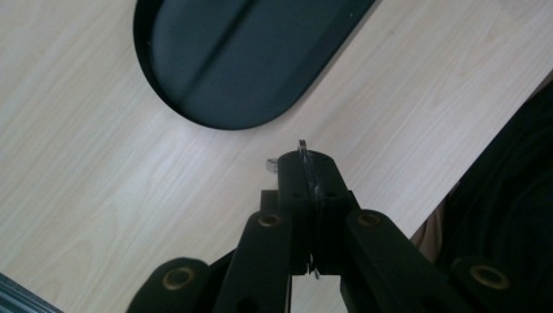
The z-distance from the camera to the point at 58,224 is 26.2 cm.
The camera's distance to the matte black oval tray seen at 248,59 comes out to 25.7 cm.
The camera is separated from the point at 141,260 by 27.2 cm.
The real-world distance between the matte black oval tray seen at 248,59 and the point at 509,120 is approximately 29.3 cm.
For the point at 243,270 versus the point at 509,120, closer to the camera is the point at 243,270.
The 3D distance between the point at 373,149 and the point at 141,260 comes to 25.0 cm.
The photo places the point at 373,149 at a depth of 27.7 cm.
